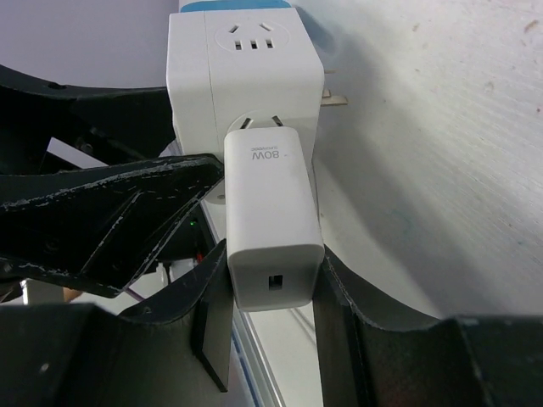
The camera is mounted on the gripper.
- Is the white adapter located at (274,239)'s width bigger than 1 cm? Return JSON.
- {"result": true}
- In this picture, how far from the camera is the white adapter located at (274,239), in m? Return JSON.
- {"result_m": 0.103}
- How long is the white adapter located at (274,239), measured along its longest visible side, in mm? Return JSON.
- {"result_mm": 71}
